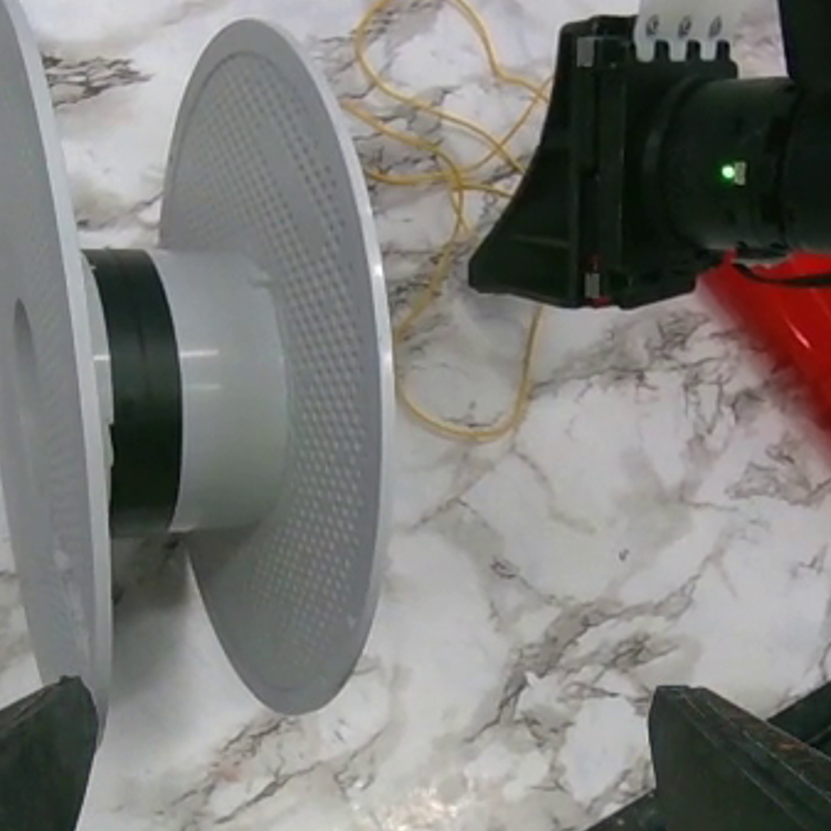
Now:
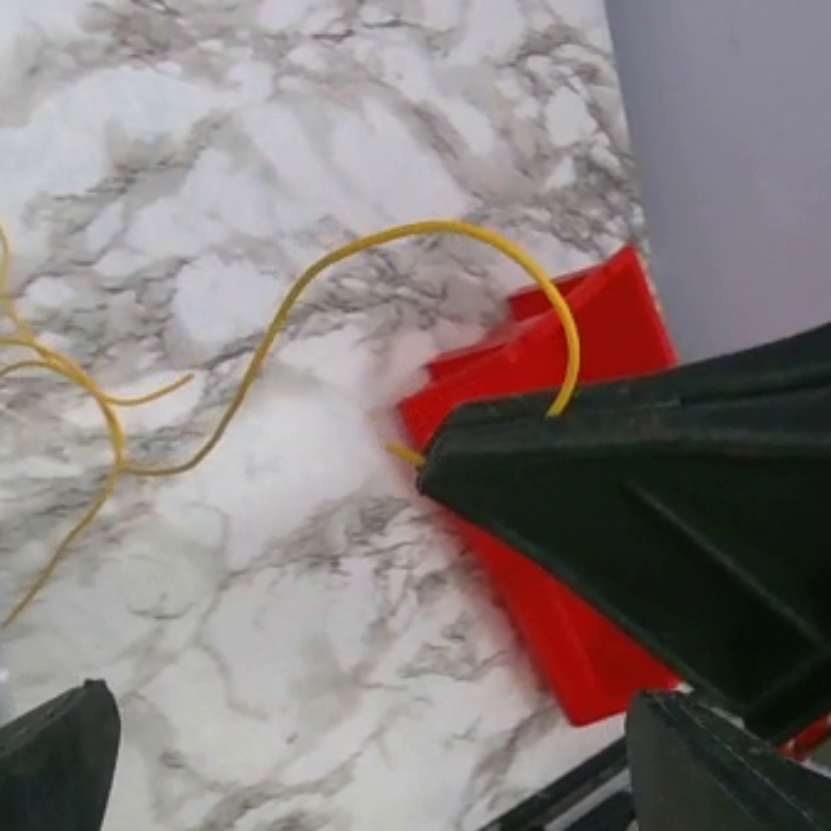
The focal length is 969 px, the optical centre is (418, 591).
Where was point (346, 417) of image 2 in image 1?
hidden
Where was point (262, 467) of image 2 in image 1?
hidden
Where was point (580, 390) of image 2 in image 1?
moved
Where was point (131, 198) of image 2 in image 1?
[390, 37]
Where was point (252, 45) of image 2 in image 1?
out of view
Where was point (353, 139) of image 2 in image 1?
out of view
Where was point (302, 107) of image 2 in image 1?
out of view
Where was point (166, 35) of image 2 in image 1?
out of view
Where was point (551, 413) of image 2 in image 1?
moved
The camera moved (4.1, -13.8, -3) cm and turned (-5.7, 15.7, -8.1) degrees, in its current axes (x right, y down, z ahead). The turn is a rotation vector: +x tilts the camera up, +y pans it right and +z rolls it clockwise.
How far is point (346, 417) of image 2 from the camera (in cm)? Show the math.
Match in image 1: hidden, so can't triangulate
Depth ~ 53.9 cm
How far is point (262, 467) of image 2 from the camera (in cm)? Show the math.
Match in image 1: hidden, so can't triangulate
Depth ~ 50.2 cm
